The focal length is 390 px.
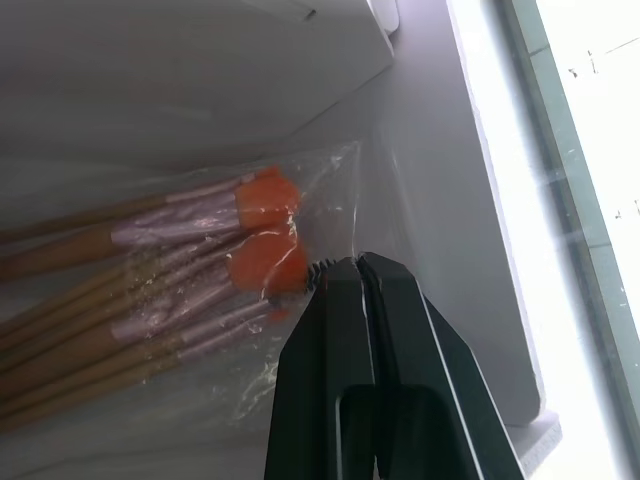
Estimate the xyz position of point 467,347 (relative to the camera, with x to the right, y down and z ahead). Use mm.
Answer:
(26, 19, 67)

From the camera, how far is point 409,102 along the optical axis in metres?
0.11

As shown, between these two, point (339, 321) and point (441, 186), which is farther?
point (441, 186)

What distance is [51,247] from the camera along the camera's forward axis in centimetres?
12.0

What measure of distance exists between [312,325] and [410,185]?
58 millimetres

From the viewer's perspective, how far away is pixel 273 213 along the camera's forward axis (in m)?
0.12

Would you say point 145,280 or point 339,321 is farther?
point 145,280

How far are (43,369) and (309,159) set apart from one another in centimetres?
10.1

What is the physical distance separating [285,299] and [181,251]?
3.3cm

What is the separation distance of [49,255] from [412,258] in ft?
0.36

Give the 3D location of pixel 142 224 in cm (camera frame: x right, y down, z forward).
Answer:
(-5.2, -0.4, 11.6)

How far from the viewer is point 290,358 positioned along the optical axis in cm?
6.5

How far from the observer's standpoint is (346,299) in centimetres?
7.2

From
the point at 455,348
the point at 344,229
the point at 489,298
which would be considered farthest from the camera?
the point at 344,229

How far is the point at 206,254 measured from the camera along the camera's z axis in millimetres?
113

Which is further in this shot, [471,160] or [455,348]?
[471,160]

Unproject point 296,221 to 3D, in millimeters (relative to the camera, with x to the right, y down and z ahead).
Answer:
(-7, -5, 117)

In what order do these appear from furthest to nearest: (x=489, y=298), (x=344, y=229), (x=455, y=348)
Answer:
(x=344, y=229) > (x=489, y=298) > (x=455, y=348)

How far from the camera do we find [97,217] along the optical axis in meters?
0.12

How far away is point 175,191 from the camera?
12.0 cm

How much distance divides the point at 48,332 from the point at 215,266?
55mm

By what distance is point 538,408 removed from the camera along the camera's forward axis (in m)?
0.09

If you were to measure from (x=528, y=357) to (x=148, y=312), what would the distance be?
0.10 m
